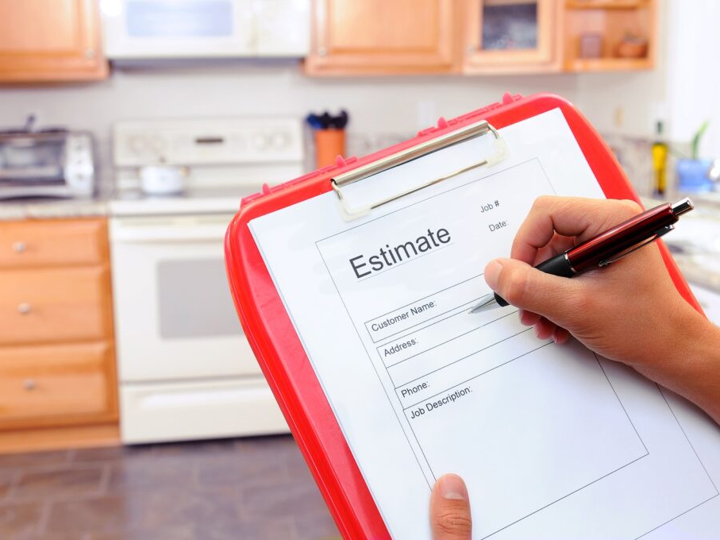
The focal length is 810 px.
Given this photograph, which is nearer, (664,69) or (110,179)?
(664,69)

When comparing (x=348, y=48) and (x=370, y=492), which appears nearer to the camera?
(x=370, y=492)

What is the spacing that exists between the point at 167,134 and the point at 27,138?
562 mm

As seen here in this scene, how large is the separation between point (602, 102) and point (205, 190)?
67.4 inches

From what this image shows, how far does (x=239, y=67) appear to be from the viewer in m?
3.46

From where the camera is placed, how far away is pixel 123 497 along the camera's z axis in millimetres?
2641

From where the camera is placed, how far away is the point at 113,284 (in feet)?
9.55

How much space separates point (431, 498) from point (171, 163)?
3062 millimetres

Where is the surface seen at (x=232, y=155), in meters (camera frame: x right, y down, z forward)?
(-0.54, -0.48, 3.44)

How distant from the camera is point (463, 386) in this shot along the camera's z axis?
1.83ft

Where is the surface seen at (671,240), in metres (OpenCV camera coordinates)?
(0.84, -0.08, 2.18)

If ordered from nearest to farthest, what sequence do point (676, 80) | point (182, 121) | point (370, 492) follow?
point (370, 492) → point (676, 80) → point (182, 121)

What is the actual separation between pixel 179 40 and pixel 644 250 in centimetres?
278

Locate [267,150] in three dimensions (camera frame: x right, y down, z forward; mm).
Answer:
(-389, -505, 3447)

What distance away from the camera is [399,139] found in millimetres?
3596

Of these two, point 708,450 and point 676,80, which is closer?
point 708,450

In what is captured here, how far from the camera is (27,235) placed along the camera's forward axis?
284 cm

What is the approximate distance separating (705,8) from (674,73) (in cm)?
24

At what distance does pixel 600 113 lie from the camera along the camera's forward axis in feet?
11.4

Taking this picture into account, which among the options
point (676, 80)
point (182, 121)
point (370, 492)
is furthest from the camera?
point (182, 121)

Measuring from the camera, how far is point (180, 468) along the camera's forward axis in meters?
2.86

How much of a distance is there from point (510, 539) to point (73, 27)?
2964 mm

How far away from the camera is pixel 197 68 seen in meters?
3.44
